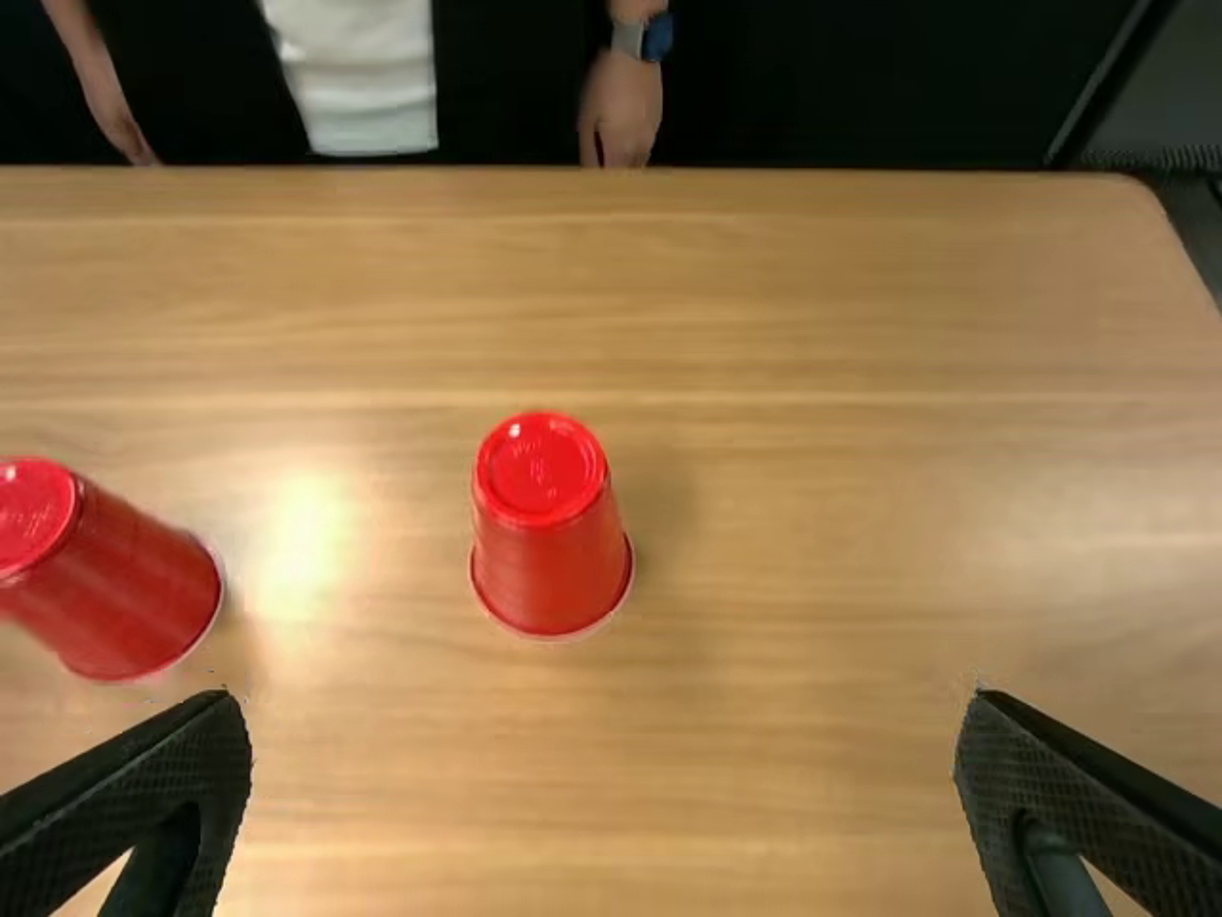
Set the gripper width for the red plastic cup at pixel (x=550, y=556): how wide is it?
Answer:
7 cm
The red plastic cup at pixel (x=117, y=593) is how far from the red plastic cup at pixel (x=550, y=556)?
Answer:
22 cm
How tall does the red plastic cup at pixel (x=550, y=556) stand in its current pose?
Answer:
11 cm
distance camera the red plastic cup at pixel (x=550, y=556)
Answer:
35 cm
